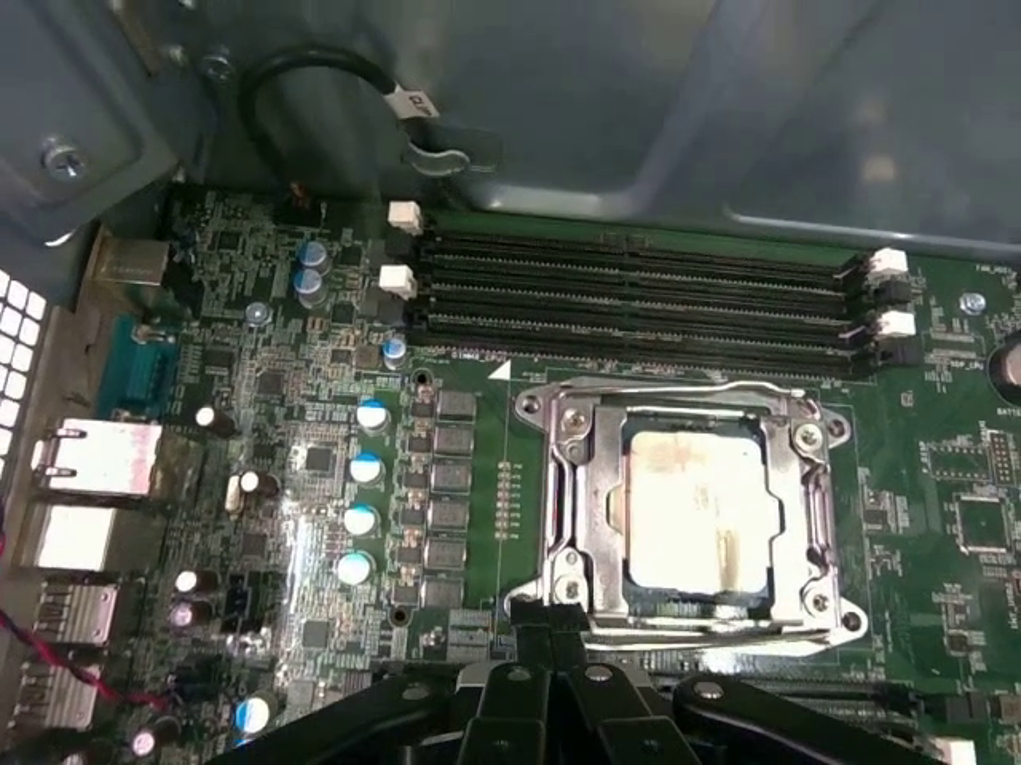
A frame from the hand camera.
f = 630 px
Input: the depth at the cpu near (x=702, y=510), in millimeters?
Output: 176 mm
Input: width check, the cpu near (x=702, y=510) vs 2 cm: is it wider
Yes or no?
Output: yes
